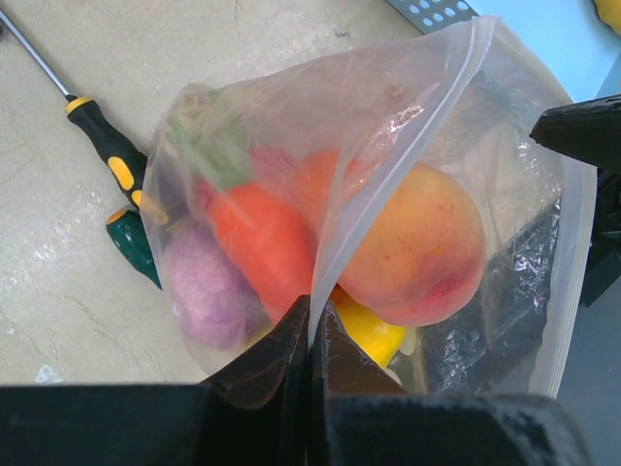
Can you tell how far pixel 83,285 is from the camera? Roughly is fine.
Approximately 31 cm.
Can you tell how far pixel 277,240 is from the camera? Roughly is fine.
Approximately 18 cm.
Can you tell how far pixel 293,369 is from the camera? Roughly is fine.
Approximately 8 cm.
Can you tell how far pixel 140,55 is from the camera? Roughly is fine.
Approximately 30 cm.
